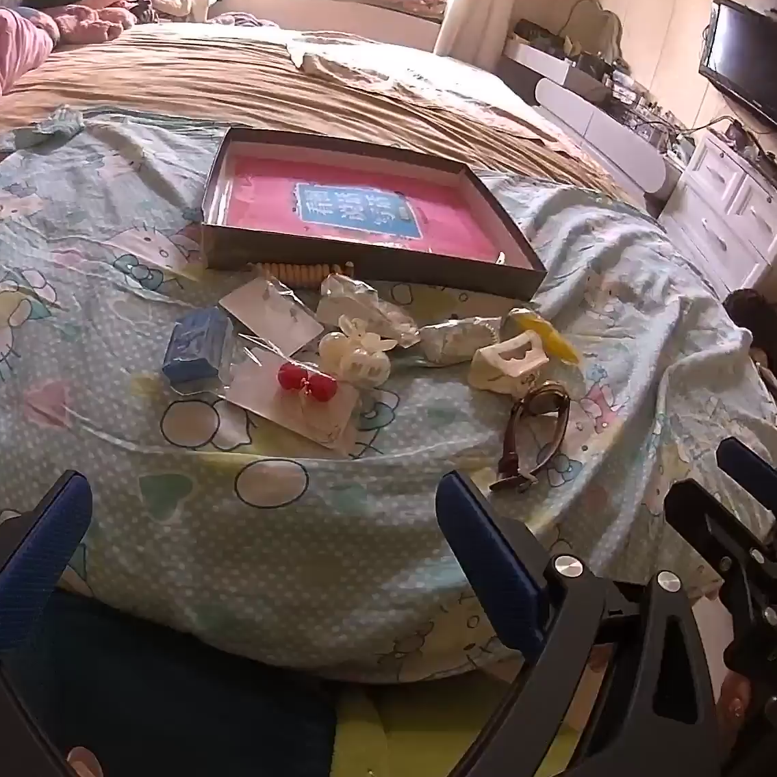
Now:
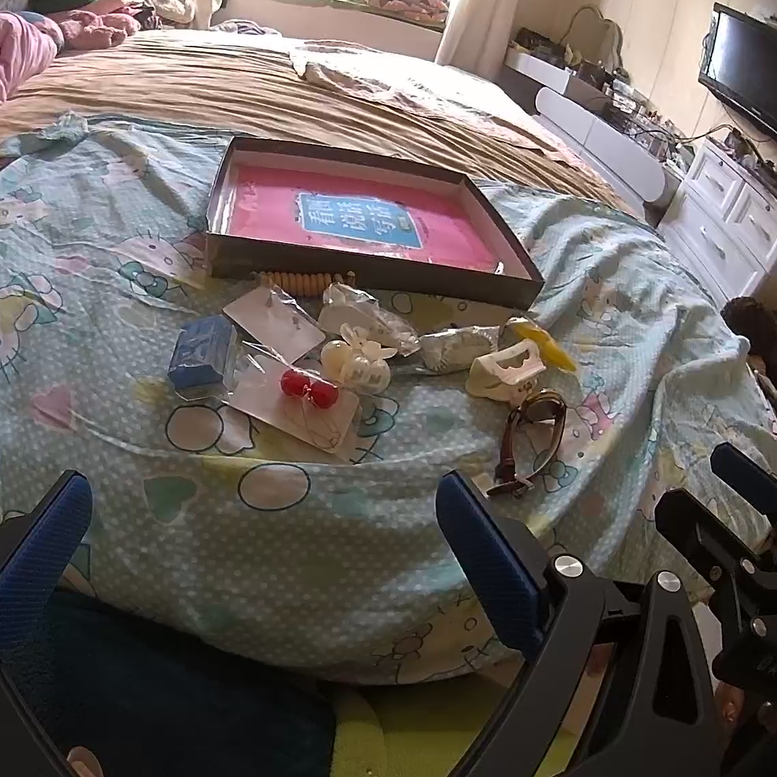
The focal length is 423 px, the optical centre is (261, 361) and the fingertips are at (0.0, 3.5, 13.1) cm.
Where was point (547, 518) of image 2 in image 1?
[550, 514]
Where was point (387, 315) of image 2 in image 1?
[387, 307]
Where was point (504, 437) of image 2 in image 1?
[507, 431]
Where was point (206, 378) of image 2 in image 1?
[202, 372]
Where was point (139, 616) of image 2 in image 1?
[138, 616]
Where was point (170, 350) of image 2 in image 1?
[165, 344]
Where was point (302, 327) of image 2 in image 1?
[299, 319]
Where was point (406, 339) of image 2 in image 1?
[406, 331]
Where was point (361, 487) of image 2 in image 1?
[361, 483]
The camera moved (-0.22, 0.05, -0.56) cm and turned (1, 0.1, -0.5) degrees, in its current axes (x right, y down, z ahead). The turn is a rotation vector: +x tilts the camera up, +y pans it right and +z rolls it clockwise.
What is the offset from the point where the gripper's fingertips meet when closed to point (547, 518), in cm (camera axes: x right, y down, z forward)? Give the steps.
In image 1: (550, 514)
Lens distortion: too large to triangulate
Depth by eye ≈ 19.7 cm
Right of the camera ≈ 17.1 cm
Down from the camera ≈ 9.4 cm
Offset = (right, down, depth) - fingertips = (17.1, 9.4, 19.7) - (0.0, 3.5, 13.1) = (17.1, 5.9, 6.6) cm
Is that point where the fingertips would close? no
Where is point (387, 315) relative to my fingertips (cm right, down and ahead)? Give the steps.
In image 1: (387, 307)
Lens distortion: small
Without the rotation = (387, 307) rotated by (-1, -0.1, 0.5) degrees = (386, 316)
Disparity in x = 386 - 387 = -1 px, too small to triangulate
Depth by eye ≈ 27.6 cm
Right of the camera ≈ 8.6 cm
Down from the camera ≈ -3.1 cm
Offset = (right, down, depth) - fingertips = (8.6, -3.1, 27.6) - (0.0, 3.5, 13.1) = (8.6, -6.6, 14.5) cm
Is that point where the fingertips would close? no
